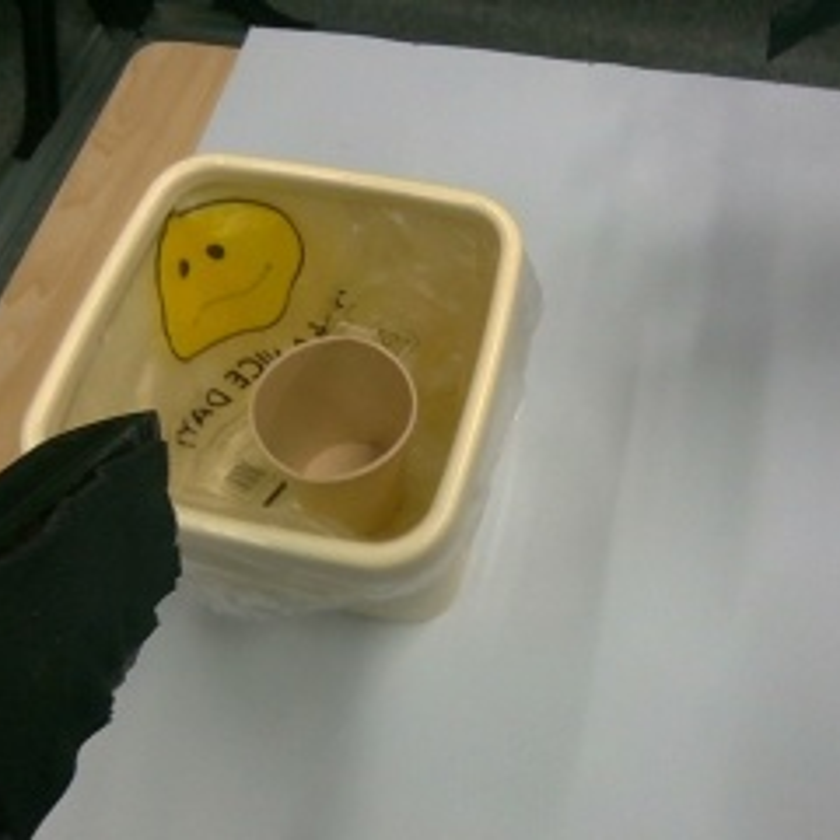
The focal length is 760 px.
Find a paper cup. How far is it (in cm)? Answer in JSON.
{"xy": [334, 393], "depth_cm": 37.2}
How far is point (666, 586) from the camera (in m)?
0.378
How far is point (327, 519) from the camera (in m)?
0.356
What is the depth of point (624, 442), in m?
0.411
